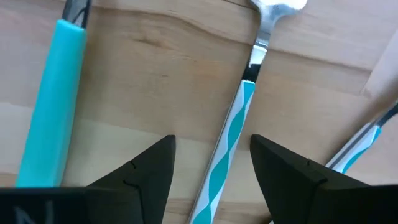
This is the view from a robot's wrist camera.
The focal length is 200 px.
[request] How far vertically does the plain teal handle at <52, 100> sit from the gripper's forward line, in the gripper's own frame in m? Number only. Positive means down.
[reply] -0.032
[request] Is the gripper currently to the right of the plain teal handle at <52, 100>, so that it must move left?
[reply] Yes.
